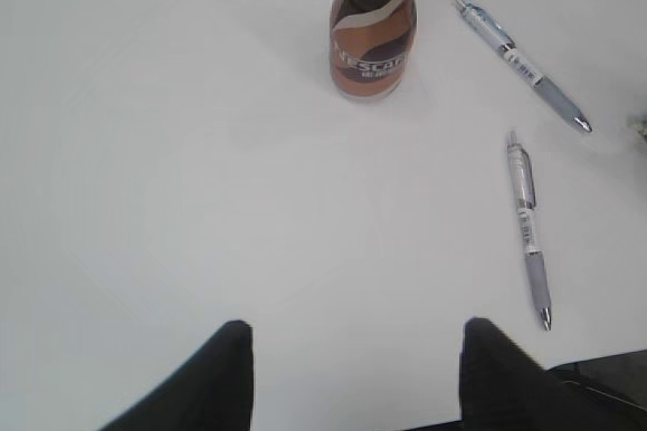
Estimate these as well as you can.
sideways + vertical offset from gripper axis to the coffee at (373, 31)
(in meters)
right 0.011 and up 0.056
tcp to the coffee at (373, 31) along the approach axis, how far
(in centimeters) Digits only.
25.1
